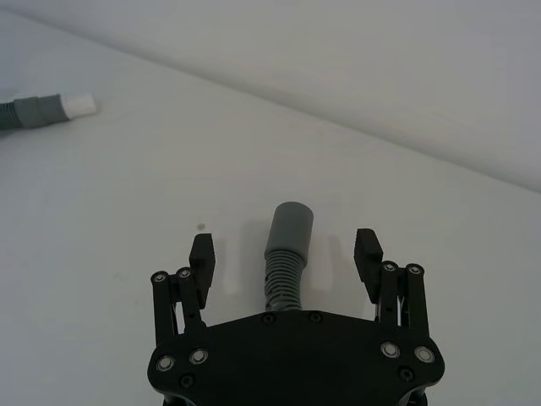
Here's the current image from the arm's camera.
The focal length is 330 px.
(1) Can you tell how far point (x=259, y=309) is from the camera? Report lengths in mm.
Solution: Its depth is about 202 mm.
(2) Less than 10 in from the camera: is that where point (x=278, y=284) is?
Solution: yep
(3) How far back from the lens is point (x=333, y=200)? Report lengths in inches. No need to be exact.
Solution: Its depth is about 10 in.
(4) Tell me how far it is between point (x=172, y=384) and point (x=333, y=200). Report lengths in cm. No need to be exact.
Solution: Approximately 19 cm.
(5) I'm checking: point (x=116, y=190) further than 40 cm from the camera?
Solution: nope
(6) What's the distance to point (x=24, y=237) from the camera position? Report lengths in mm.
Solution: 239 mm, roughly.
